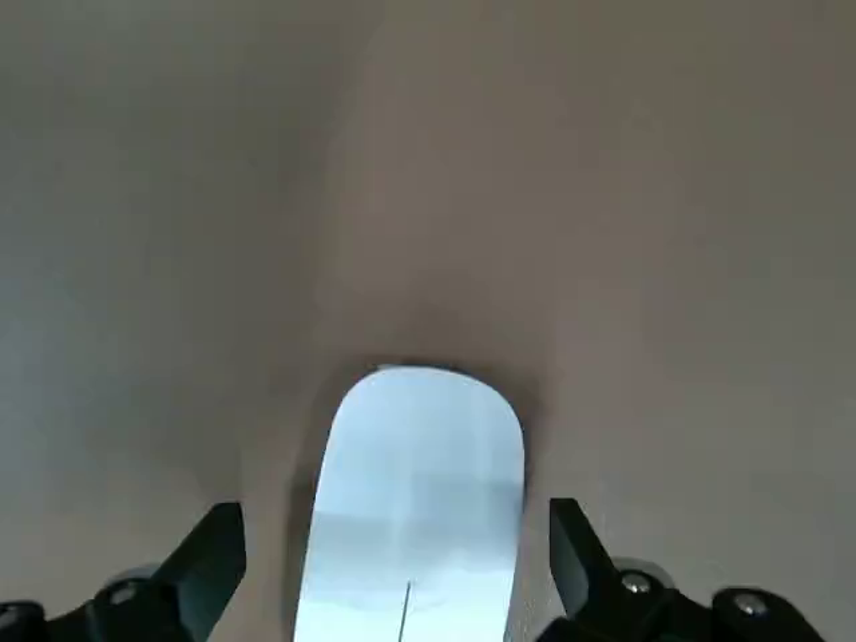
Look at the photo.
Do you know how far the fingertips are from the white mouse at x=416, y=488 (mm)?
17mm

